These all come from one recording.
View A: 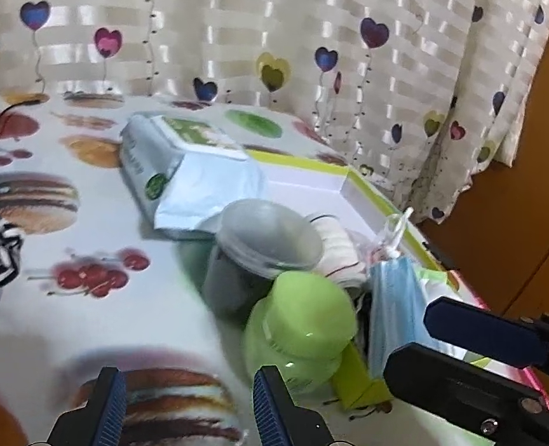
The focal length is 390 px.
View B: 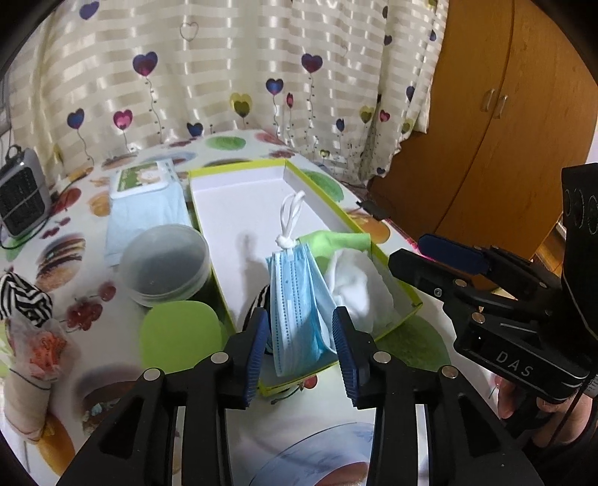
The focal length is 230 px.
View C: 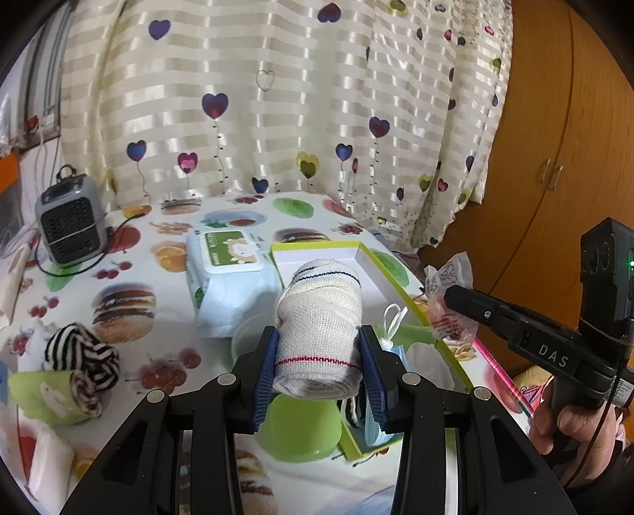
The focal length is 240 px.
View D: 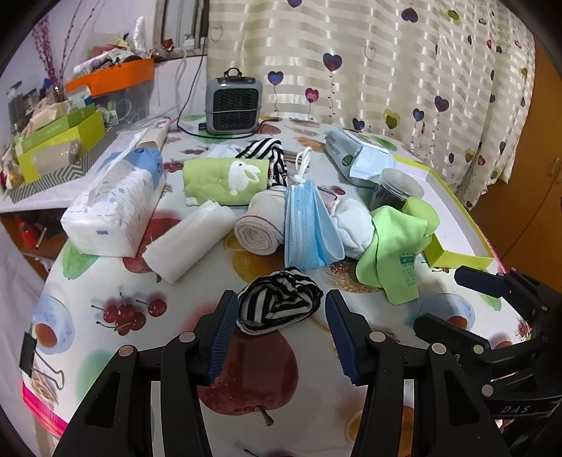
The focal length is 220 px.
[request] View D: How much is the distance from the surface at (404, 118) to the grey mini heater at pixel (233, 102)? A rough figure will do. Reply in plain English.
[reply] They're about 589 mm apart.
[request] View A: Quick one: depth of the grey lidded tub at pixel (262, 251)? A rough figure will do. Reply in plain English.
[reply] Maybe 231 mm.
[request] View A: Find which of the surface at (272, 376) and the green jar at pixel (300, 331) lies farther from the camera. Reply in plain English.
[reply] It's the green jar at pixel (300, 331).
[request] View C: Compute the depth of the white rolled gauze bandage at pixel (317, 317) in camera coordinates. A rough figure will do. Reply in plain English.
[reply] 109 mm.
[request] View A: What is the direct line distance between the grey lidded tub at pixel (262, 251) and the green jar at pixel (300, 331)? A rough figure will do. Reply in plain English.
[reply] Around 62 mm, point to point.
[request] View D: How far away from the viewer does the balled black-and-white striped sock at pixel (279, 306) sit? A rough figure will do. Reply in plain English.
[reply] The camera is 163 mm from the balled black-and-white striped sock at pixel (279, 306).
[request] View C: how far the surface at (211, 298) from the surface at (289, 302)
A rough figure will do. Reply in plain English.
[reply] Around 123 mm, point to point.
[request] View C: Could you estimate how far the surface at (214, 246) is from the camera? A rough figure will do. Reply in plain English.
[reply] 252 mm, roughly.
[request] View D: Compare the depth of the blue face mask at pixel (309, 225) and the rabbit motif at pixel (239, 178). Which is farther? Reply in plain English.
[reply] The rabbit motif is the farther one.
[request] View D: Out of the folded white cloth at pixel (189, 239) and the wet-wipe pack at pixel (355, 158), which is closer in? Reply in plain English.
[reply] The folded white cloth is closer to the camera.
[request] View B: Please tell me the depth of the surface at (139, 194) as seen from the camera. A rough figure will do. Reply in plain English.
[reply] Roughly 172 mm from the viewpoint.
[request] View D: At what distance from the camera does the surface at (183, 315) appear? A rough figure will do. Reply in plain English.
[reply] The surface at (183, 315) sits about 164 mm away.
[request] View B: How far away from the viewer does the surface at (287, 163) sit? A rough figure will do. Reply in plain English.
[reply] The camera is 334 mm from the surface at (287, 163).
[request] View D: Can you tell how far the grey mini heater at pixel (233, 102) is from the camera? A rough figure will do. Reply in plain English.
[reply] The grey mini heater at pixel (233, 102) sits about 370 mm away.
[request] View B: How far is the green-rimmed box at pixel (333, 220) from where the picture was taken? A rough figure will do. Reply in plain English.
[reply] 272 mm from the camera.
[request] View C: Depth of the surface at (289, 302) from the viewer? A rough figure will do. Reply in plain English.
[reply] Somewhere near 118 mm.
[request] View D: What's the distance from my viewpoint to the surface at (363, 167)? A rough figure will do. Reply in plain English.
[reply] Roughly 307 mm from the viewpoint.
